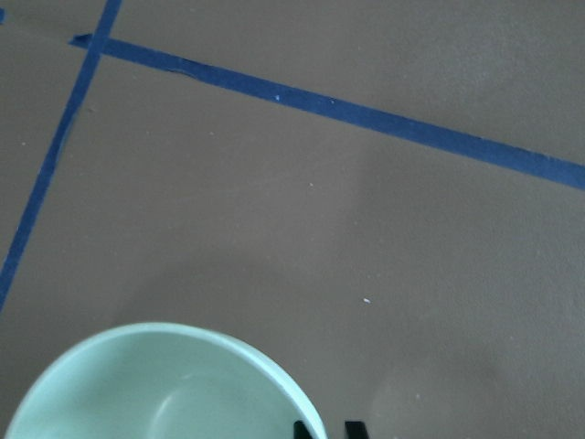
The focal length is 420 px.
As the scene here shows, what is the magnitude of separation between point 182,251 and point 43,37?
0.17m

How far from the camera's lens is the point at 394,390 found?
7.39 inches

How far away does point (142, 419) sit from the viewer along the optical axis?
19.8 cm

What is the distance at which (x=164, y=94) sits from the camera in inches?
9.19

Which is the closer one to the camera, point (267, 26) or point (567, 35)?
point (567, 35)

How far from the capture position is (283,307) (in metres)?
0.20

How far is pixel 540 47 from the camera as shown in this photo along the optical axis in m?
0.19

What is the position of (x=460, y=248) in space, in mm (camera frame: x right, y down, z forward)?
(75, 14, 190)

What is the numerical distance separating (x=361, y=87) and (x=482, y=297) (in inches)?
4.48

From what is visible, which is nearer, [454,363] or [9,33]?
[454,363]

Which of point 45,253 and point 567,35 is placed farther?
point 45,253

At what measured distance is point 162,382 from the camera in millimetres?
201

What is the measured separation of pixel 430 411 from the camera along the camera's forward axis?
0.18 m

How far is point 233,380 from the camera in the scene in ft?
0.66

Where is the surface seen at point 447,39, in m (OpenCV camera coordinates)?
(0.074, -0.086, 0.204)

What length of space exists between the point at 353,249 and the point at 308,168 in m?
0.05

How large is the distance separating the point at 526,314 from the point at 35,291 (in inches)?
9.84

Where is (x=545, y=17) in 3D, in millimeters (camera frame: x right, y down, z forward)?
(117, -93, 195)

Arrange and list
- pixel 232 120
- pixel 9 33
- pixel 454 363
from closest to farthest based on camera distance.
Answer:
1. pixel 454 363
2. pixel 232 120
3. pixel 9 33

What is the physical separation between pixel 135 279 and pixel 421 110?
6.62 inches

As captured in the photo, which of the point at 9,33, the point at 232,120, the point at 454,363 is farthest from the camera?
the point at 9,33

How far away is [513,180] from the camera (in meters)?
0.19

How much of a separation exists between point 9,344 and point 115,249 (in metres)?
0.08
